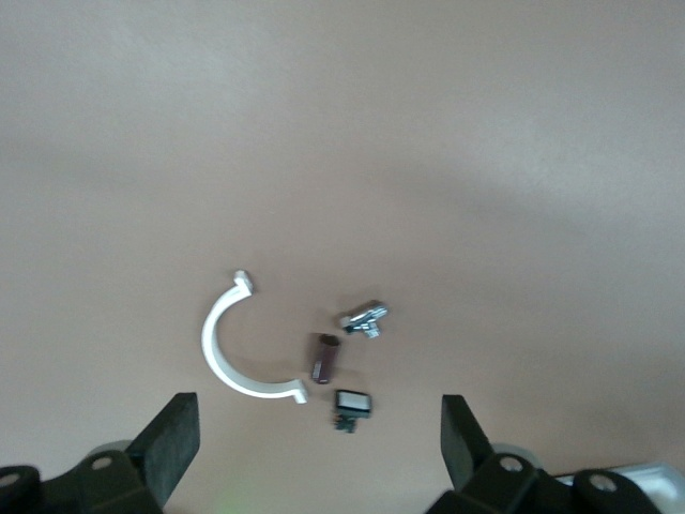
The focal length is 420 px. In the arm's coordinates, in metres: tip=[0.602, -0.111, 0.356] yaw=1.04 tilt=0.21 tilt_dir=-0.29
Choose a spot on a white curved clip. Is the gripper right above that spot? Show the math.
White curved clip: at (262, 390)
Where the gripper would land: (321, 228)
Gap right in the image ≈ -0.088 m
Gap up in the image ≈ -0.218 m
Image right, in the arm's axes = (cos(yaw), sin(yaw)) = (cos(1.04), sin(1.04)) = (0.506, 0.862)
Image up, in the arm's axes = (-sin(yaw), cos(yaw)) = (-0.862, 0.506)
Move = gap right * image right + gap up * image up = -0.088 * (0.506, 0.862) + (-0.218) * (-0.862, 0.506) = (0.143, -0.186) m
New position = tip + move = (0.602, -0.111) + (0.143, -0.186) = (0.745, -0.297) m
Distance to move = sqrt(0.143^2 + (-0.186)^2) = 0.235 m
Lined up (within 0.02 m)? 0.235 >= 0.02, so no
